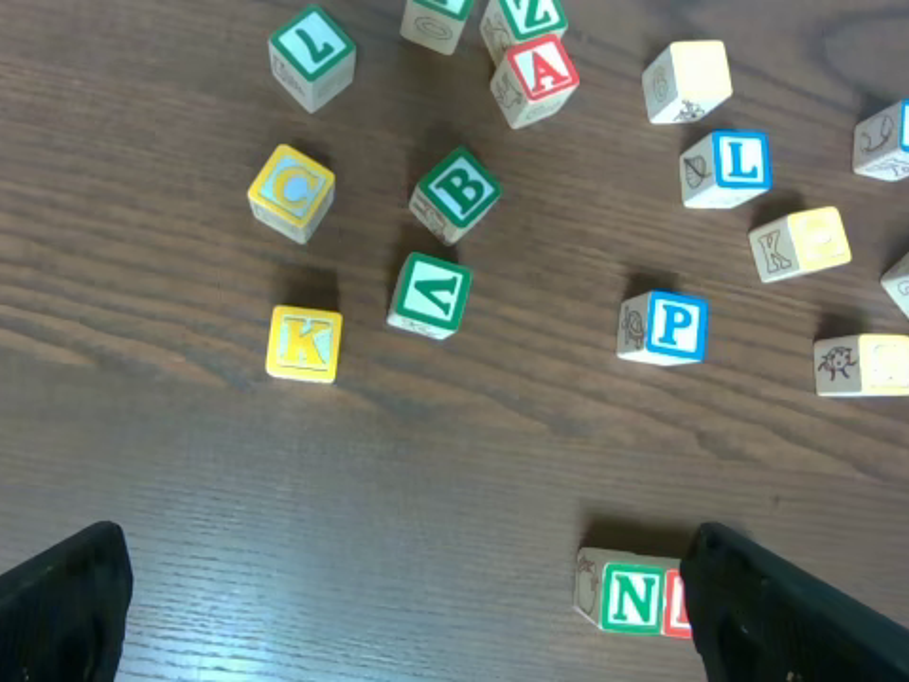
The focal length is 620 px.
Q1. In the camera's image, would moving the yellow-topped cube at pixel x=307, y=330 straight to the right head it toward the block at pixel x=900, y=139?
A) yes
B) no
A1. A)

Q2. To put a marker next to the yellow-topped cube at pixel x=307, y=330 on the side farthest from the block at pixel x=900, y=139, should it go on the left or right of the yellow-topped cube at pixel x=307, y=330 in the photo?
A) right
B) left
A2. B)

Q3. After a quarter turn clockwise of the image, which of the yellow-topped cube at pixel x=307, y=330 or the wooden cube at pixel x=686, y=76 lies closer to the left edge?
A) the yellow-topped cube
B) the wooden cube
A3. A)

